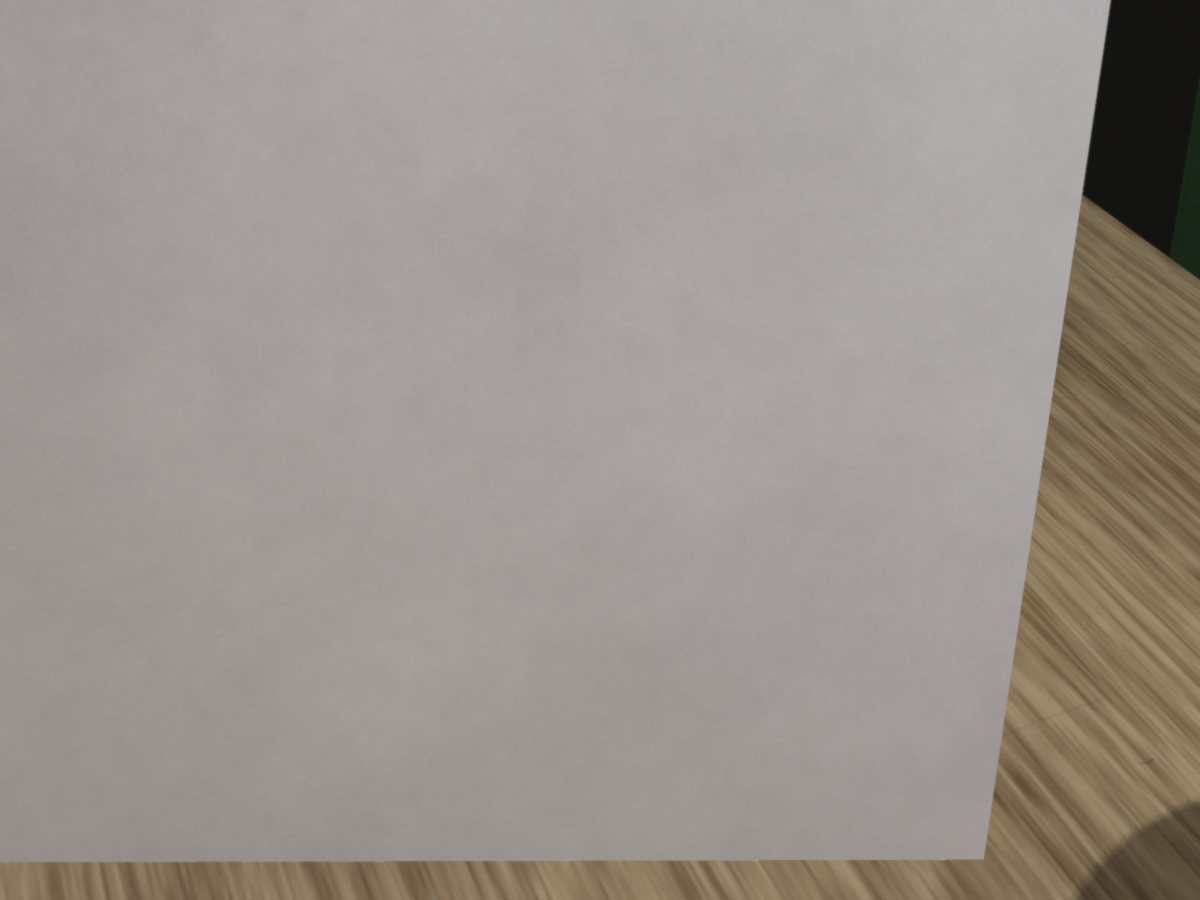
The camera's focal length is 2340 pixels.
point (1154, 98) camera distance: 2140 mm
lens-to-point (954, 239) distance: 413 mm
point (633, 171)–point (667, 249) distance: 16 mm
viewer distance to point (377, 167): 400 mm
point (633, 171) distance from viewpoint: 403 mm
